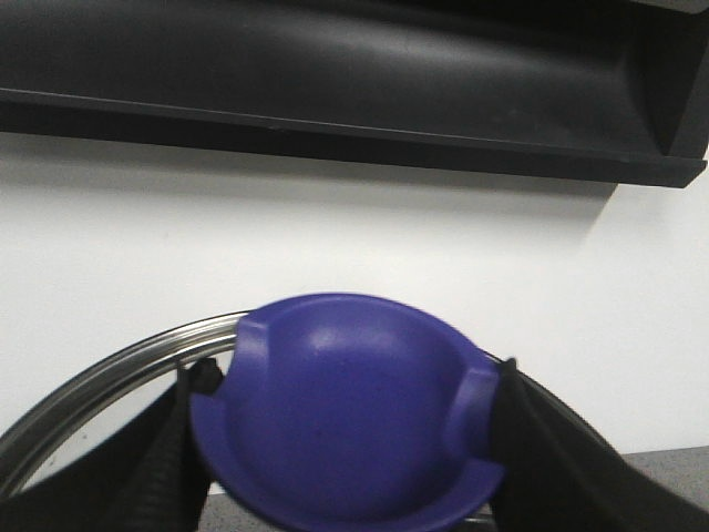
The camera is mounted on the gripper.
In camera coordinates, point (x=325, y=411) has a depth of 110 millimeters.
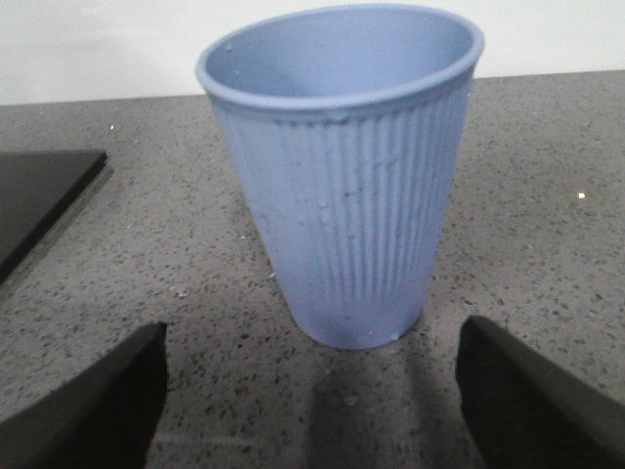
In camera coordinates, point (x=39, y=275) has a depth of 240 millimeters.
